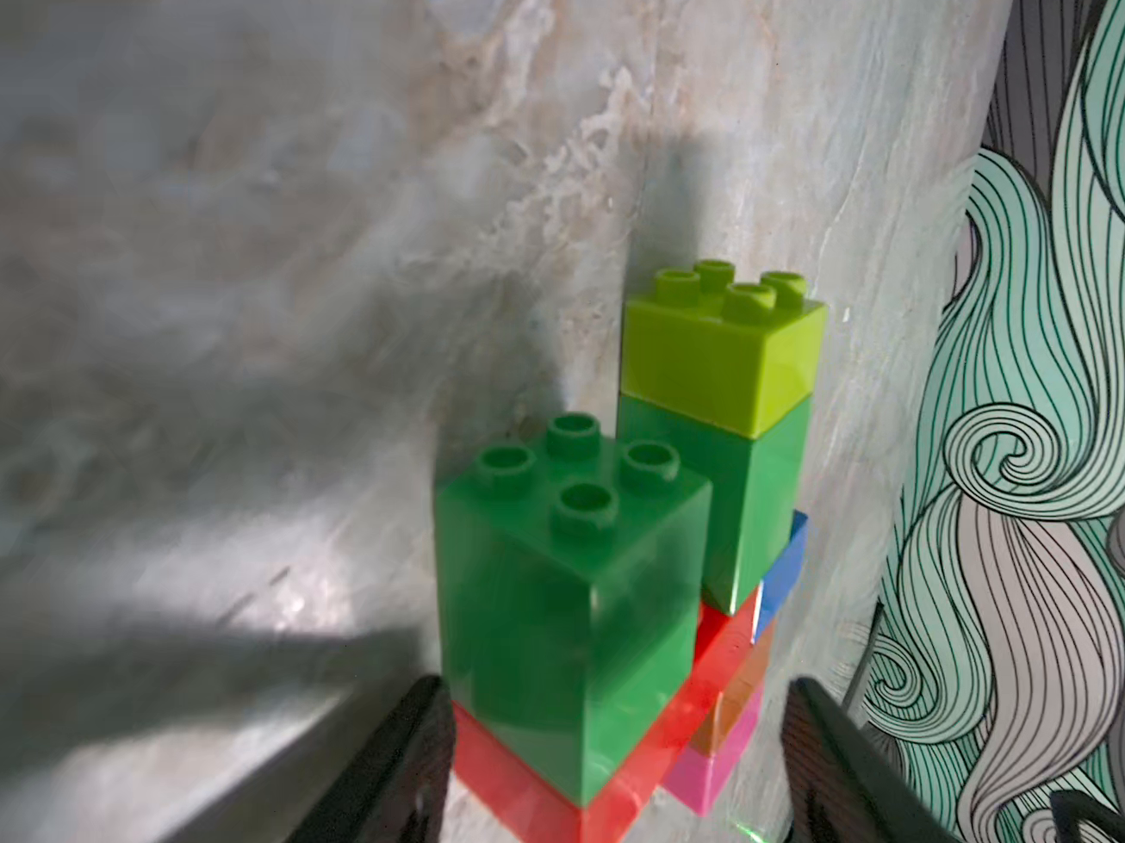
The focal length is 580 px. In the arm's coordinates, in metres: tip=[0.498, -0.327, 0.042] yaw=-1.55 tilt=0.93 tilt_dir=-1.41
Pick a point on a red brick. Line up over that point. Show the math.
Red brick: at (561, 809)
Going straight down, the gripper lands at: (618, 694)
Error right in the image ≈ -0.013 m
Error up in the image ≈ -0.010 m
Image right, in the arm's axes = (cos(yaw), sin(yaw)) = (cos(-1.55), sin(-1.55)) = (0.021, -1.000)
Image up, in the arm's axes = (-sin(yaw), cos(yaw)) = (1.000, 0.021)
Move = error right * image right + error up * image up = -0.013 * (0.021, -1.000) + (-0.010) * (1.000, 0.021) = (-0.010, 0.013) m
Target = tip + move = (0.498, -0.327) + (-0.010, 0.013) = (0.488, -0.314) m
Length of the move = sqrt((-0.010)^2 + 0.013^2) = 0.016 m
Lined up to begin with (within 0.02 m)? 0.016 < 0.02, so yes
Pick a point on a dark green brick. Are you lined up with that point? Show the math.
Dark green brick: at (561, 598)
Going straight down, the gripper lands at: (618, 694)
Error right in the image ≈ -0.011 m
Error up in the image ≈ 0.026 m
Image right, in the arm's axes = (cos(yaw), sin(yaw)) = (cos(-1.55), sin(-1.55)) = (0.021, -1.000)
Image up, in the arm's axes = (-sin(yaw), cos(yaw)) = (1.000, 0.021)
Move = error right * image right + error up * image up = -0.011 * (0.021, -1.000) + 0.026 * (1.000, 0.021) = (0.026, 0.012) m
Target = tip + move = (0.498, -0.327) + (0.026, 0.012) = (0.524, -0.315) m
Length of the move = sqrt(0.026^2 + 0.012^2) = 0.029 m
Lined up (within 0.02 m)? 0.029 >= 0.02, so no
